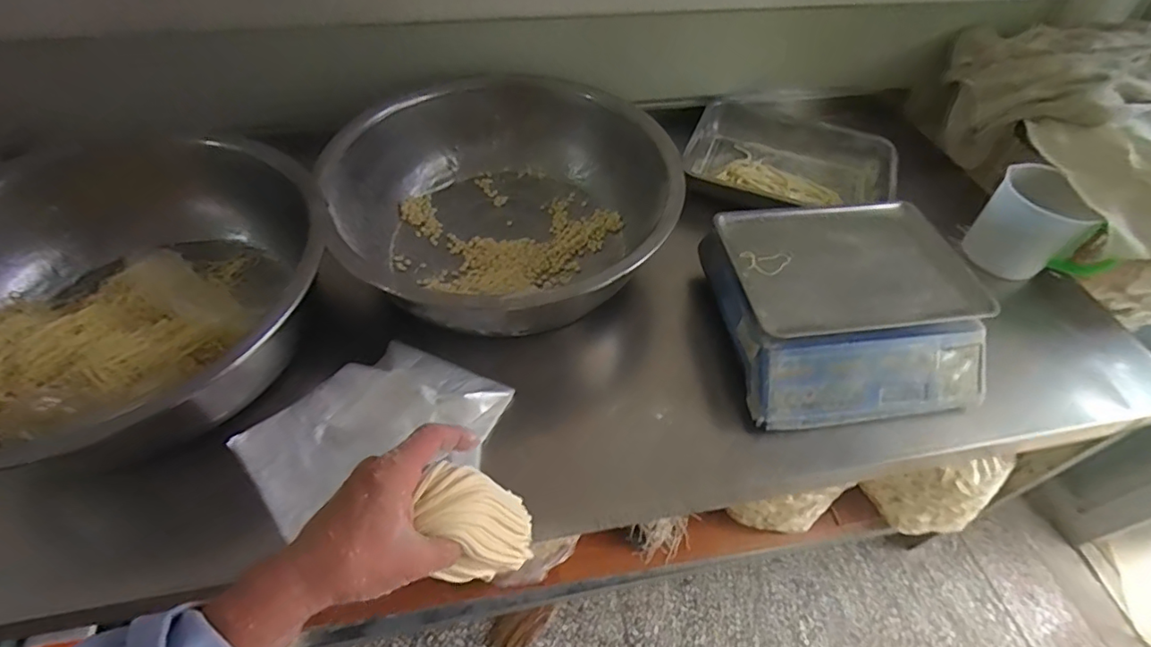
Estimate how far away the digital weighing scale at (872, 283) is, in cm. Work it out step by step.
Opposite edges: (716, 304), (997, 304)
True span ≈ 41.4 cm
Apparent span = 997 − 716 = 281 px
Focal length ≈ 530 px
Depth = focal length × true span ÷ apparent span = 530 × 41.4 ÷ 281 = 78.1 cm
